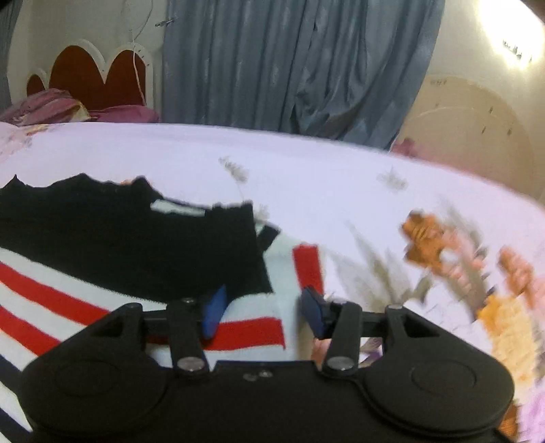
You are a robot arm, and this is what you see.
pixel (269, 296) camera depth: 0.159 metres
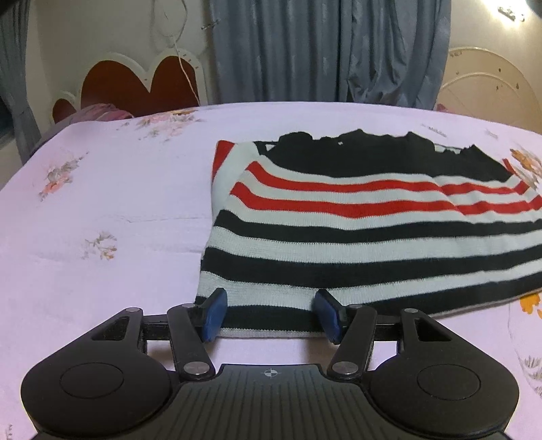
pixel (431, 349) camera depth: 0.061 metres
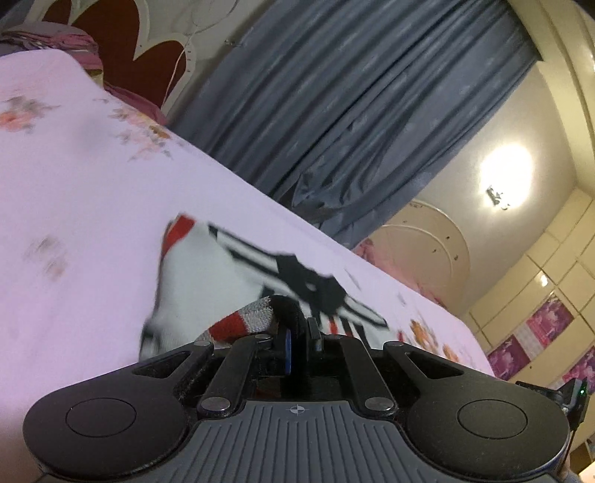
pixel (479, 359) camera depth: 0.834 metres
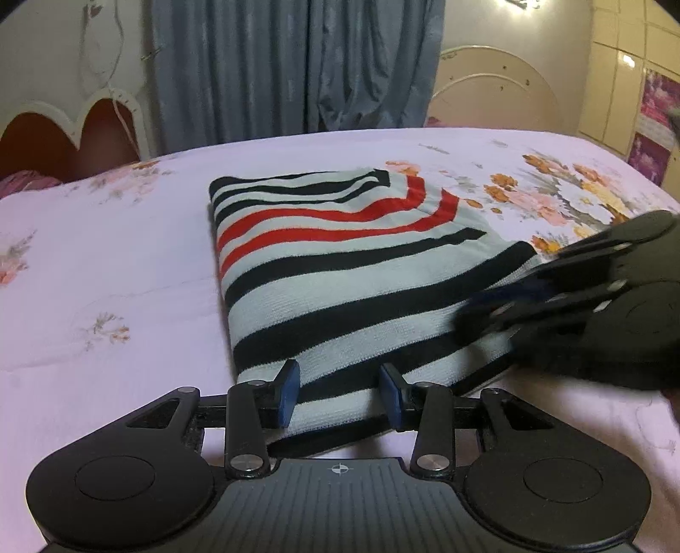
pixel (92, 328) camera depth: 0.235 metres
